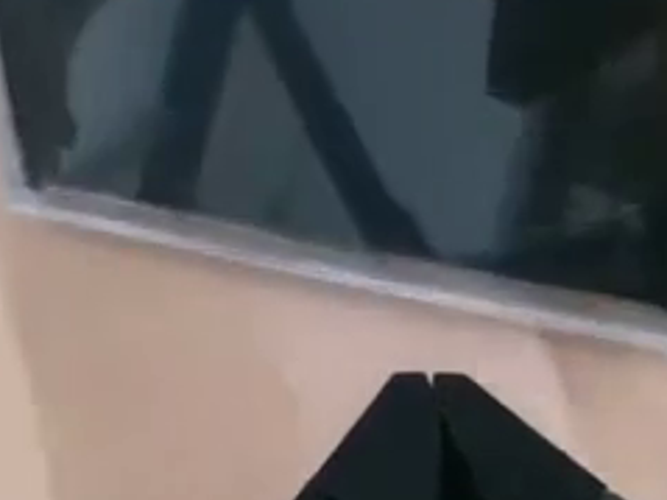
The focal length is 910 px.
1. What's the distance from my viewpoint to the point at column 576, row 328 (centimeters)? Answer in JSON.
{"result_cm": 15.2}
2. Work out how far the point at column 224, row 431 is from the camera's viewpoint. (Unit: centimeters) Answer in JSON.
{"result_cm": 15.4}
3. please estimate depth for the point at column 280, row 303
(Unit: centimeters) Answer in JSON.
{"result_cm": 15.8}
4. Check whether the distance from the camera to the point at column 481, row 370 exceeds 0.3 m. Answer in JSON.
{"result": false}
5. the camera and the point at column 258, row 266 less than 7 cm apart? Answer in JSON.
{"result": false}
